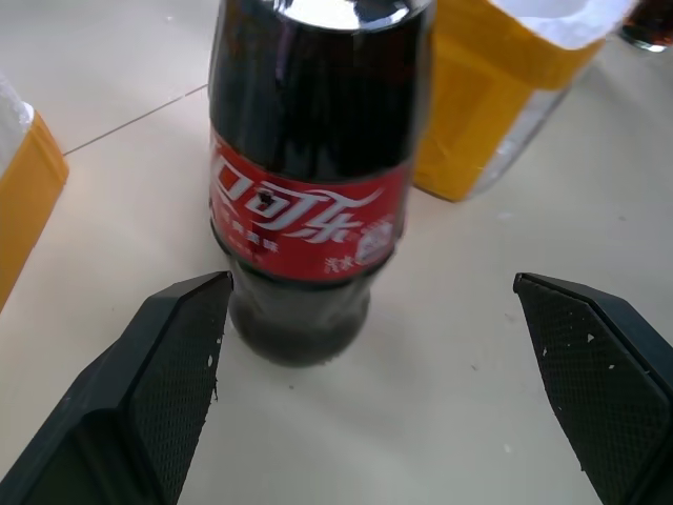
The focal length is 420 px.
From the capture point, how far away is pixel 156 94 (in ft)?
0.708

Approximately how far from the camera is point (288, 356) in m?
0.150

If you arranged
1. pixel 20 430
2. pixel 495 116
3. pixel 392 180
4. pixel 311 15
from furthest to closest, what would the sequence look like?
pixel 495 116 → pixel 20 430 → pixel 392 180 → pixel 311 15

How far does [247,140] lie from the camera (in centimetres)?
8.7

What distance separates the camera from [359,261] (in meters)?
0.109

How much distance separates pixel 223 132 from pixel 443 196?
0.139m

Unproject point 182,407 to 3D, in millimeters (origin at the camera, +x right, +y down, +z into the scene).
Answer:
(-27, 27, 73)

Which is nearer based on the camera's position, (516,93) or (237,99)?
(237,99)

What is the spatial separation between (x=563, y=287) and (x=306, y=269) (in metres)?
0.058

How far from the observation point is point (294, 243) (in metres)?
0.099

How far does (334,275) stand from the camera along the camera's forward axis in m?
0.109

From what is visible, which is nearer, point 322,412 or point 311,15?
point 311,15

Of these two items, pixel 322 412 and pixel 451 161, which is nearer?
pixel 322 412

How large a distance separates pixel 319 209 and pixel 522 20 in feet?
0.350

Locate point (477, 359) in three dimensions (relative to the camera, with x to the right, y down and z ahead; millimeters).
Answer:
(54, 41, 159)

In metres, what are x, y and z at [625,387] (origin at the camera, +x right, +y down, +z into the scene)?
(0.045, 0.021, 0.065)

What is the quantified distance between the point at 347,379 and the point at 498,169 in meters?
0.129

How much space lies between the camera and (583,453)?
75 millimetres

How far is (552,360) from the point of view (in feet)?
0.280

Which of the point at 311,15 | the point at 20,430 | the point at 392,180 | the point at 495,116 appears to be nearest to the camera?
the point at 311,15

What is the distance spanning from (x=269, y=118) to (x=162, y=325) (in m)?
0.044

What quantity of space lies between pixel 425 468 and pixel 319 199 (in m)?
0.101

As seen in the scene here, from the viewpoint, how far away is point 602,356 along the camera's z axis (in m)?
0.070
